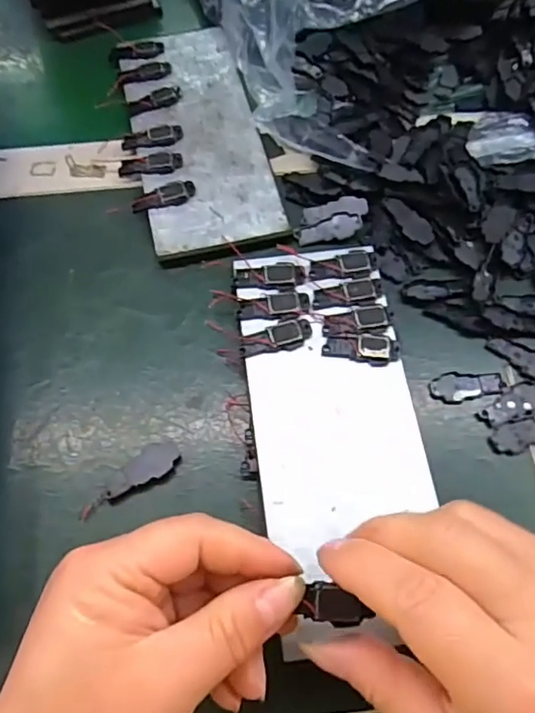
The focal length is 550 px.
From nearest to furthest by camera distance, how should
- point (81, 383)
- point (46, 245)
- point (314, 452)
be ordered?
point (314, 452)
point (81, 383)
point (46, 245)

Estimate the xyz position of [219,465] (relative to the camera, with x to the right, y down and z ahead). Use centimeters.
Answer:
(-2.4, 5.5, 27.8)

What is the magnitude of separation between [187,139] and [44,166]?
9.4 centimetres

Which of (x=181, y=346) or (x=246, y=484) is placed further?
(x=181, y=346)

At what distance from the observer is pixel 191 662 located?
0.569ft

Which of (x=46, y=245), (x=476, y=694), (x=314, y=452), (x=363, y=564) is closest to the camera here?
(x=476, y=694)

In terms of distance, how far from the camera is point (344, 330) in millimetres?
289

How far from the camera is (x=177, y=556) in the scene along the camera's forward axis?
0.605 feet

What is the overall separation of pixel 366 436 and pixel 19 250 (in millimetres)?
230

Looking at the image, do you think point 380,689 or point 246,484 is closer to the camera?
point 380,689

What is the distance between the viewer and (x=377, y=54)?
391 millimetres

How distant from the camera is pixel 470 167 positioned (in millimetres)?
341

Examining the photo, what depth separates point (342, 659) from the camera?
0.619 ft

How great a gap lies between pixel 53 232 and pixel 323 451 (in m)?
0.21

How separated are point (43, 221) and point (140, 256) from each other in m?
0.07

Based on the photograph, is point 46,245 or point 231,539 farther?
point 46,245

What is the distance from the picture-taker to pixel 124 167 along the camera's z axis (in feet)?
1.14

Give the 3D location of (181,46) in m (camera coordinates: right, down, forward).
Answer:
(-0.063, -0.226, 0.404)

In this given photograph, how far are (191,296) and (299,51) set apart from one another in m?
0.20

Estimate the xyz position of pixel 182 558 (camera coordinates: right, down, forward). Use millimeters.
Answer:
(-28, 68, 185)

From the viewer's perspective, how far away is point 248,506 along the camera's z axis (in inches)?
10.56

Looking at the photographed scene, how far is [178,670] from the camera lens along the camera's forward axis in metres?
0.17
